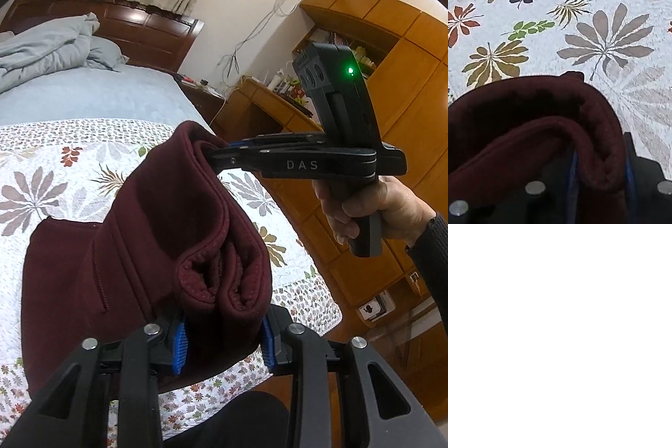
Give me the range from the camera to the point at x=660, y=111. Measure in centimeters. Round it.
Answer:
35
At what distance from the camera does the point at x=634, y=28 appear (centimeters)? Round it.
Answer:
44
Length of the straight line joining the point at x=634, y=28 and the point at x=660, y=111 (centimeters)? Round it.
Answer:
18
